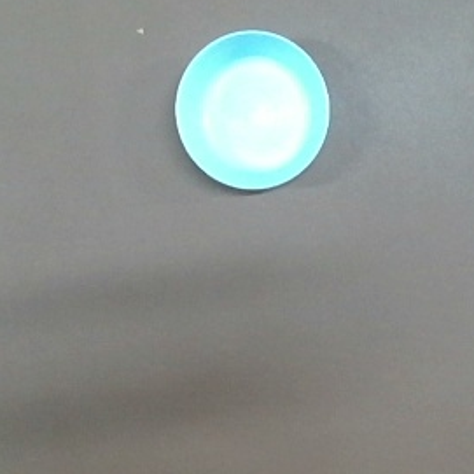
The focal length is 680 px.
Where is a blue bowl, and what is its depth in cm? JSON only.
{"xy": [252, 111], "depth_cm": 56.5}
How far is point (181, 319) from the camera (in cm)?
60.5
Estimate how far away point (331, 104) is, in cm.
56.6
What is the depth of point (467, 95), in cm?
56.2
